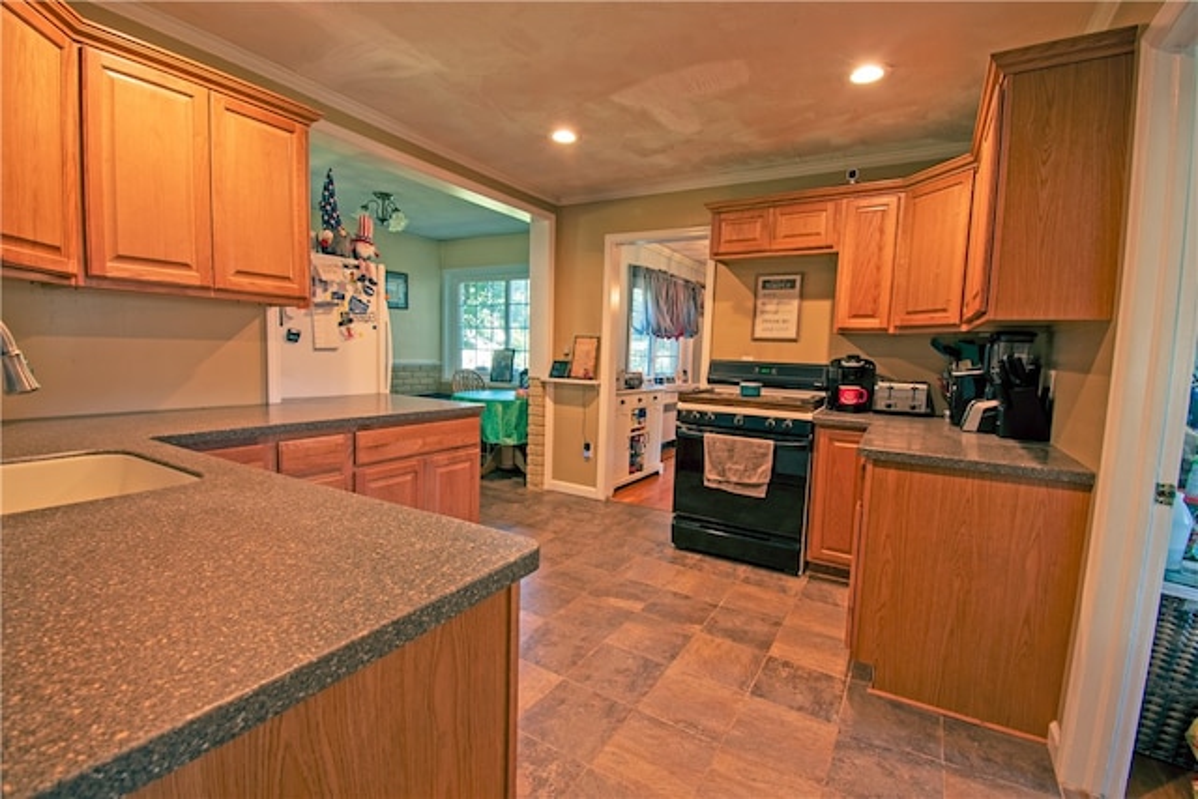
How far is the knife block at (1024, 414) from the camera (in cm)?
212.7
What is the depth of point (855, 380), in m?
3.141
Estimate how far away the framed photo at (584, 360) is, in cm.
443.4
